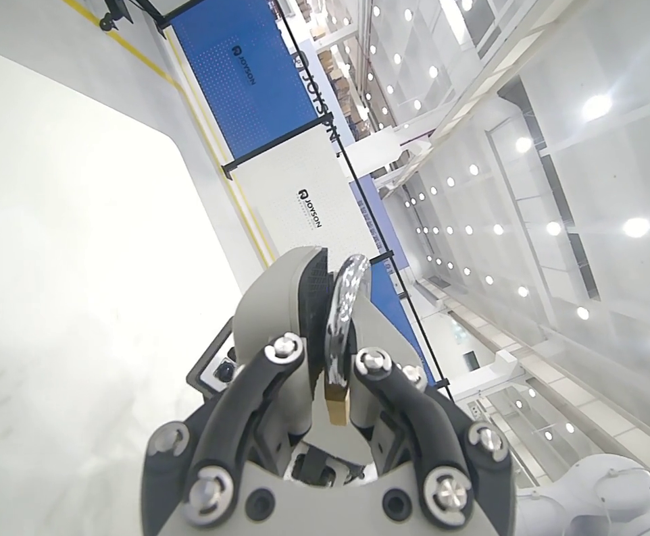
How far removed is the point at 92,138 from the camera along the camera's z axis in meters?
0.420

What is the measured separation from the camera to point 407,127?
5.967 metres

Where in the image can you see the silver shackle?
(346, 302)

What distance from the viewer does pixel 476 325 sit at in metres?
6.866

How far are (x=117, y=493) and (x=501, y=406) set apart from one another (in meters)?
7.395

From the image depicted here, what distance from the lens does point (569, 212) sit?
446.8cm

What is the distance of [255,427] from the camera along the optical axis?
0.249 ft

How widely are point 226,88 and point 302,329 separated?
10.562 ft

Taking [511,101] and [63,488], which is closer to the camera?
[63,488]

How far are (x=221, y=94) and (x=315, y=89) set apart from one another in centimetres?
80.0

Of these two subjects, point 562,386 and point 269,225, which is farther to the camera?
point 562,386

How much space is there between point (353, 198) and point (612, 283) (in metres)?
3.953

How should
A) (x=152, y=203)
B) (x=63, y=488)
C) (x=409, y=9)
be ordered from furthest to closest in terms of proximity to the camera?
(x=409, y=9) > (x=152, y=203) > (x=63, y=488)

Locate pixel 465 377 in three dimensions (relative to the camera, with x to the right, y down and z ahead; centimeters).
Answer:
(271.5, 210.1, 602.7)

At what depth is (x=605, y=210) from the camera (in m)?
3.849

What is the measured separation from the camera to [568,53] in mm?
3550

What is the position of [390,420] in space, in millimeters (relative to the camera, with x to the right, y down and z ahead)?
(17, 40, 82)

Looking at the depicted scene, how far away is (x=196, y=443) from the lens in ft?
0.244
